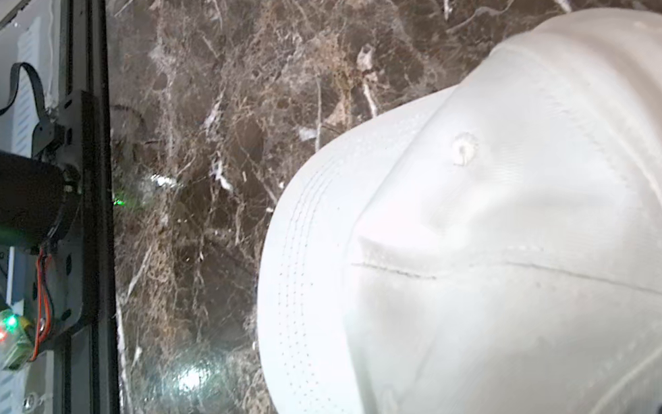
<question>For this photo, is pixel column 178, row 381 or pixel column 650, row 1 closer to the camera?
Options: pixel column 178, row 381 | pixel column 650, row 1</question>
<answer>pixel column 650, row 1</answer>
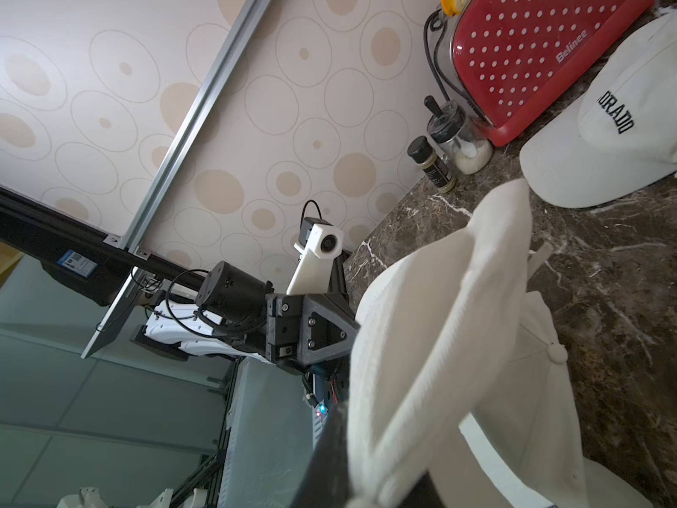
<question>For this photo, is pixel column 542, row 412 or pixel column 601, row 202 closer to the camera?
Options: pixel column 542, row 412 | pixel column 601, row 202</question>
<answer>pixel column 542, row 412</answer>
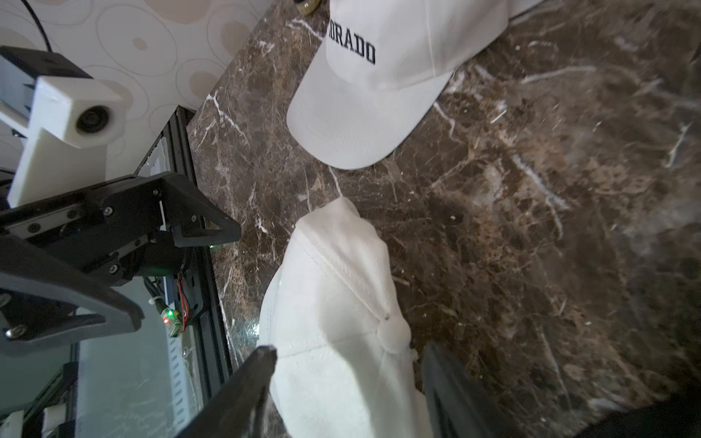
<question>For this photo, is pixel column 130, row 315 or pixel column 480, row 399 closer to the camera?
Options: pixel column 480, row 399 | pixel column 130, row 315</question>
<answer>pixel column 480, row 399</answer>
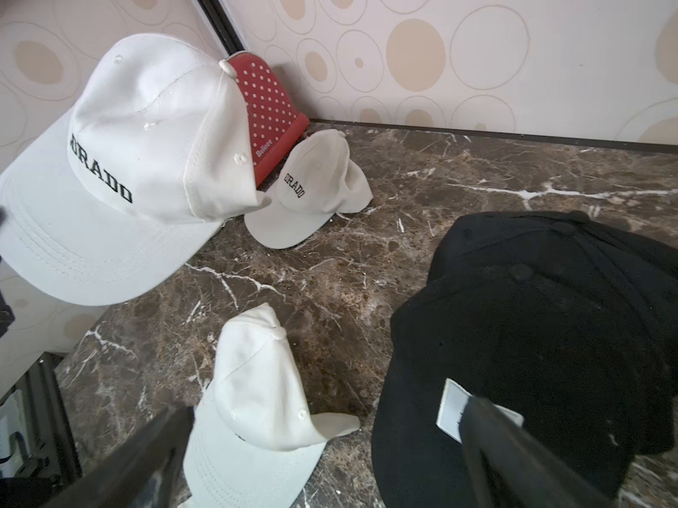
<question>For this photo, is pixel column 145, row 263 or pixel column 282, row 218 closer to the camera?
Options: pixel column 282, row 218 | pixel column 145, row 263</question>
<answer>pixel column 145, row 263</answer>
